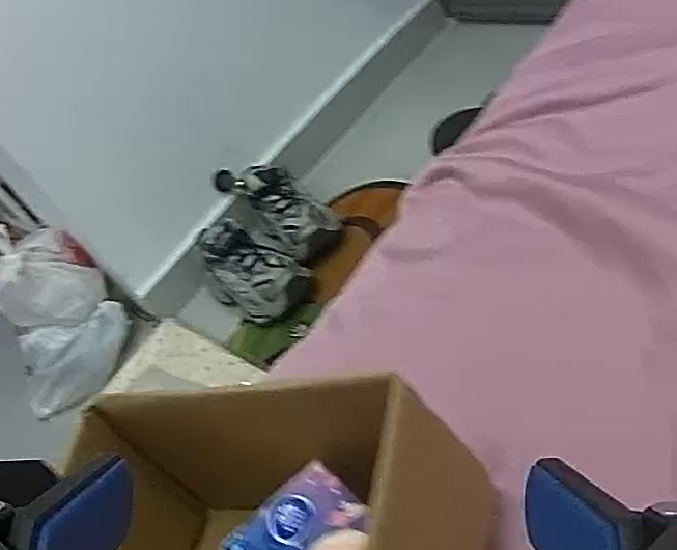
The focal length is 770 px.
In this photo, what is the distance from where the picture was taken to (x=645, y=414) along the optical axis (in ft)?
0.910

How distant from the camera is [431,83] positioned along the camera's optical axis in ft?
4.791

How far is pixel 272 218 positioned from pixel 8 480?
106.4cm

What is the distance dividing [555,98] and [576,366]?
0.631ft

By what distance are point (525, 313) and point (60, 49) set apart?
103.0 cm

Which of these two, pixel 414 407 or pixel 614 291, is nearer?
pixel 414 407

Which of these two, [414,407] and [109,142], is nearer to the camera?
[414,407]

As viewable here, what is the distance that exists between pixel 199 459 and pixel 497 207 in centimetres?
20.1

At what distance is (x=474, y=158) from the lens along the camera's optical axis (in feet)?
1.435

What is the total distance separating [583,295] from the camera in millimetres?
333

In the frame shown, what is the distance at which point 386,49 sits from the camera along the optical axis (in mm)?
1518

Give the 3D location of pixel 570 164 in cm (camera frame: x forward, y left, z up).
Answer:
(39.9, -12.4, 5.9)

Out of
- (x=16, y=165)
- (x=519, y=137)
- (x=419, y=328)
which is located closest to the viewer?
(x=419, y=328)

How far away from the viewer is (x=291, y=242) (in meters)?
1.199

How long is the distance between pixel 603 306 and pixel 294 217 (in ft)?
3.034

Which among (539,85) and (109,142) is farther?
(109,142)

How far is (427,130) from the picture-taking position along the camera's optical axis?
1359 mm

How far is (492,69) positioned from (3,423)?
1154 millimetres

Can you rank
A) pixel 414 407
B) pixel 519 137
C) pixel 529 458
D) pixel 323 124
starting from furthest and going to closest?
pixel 323 124
pixel 519 137
pixel 529 458
pixel 414 407

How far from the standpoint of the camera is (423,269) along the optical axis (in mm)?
405

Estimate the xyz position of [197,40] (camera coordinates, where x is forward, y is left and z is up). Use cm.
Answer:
(128.5, 24.3, 40.5)

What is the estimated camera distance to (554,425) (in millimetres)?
300

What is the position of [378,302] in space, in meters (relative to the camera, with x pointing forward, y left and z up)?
(0.406, -0.021, -0.014)
